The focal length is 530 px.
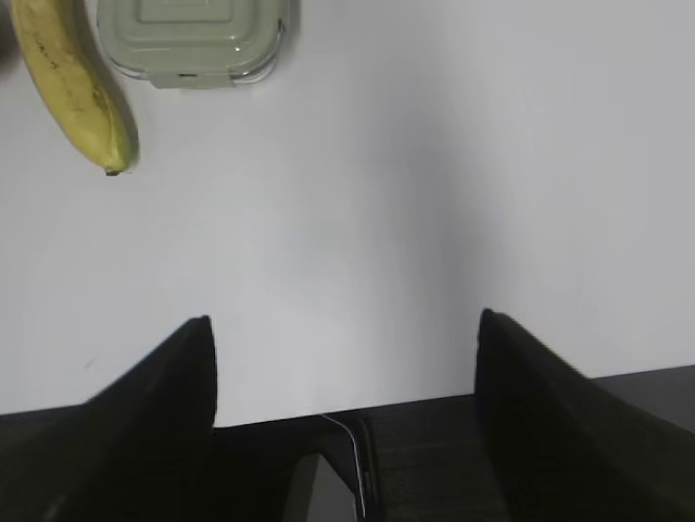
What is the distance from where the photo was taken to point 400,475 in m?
1.055

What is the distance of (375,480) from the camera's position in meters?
1.051

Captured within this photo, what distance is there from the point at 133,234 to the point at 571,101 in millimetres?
295

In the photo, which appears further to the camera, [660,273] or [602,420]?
[660,273]

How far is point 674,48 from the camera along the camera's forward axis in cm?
34.4

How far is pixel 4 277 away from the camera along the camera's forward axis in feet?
1.138

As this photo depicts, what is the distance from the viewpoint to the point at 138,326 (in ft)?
1.121

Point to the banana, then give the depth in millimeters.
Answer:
[71,82], 320 millimeters

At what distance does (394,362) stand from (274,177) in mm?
141

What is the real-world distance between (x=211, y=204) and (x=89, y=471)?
292mm

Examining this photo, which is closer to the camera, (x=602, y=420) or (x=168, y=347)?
(x=602, y=420)

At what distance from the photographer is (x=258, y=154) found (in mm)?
348

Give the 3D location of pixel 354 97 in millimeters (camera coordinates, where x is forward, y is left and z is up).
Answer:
(349, -3, 94)

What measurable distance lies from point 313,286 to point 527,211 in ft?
0.473

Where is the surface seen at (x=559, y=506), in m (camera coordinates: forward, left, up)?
(0.079, -0.031, -0.039)

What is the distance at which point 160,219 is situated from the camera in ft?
1.138

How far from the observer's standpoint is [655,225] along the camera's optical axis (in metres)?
0.336

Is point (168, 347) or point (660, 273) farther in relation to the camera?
point (660, 273)
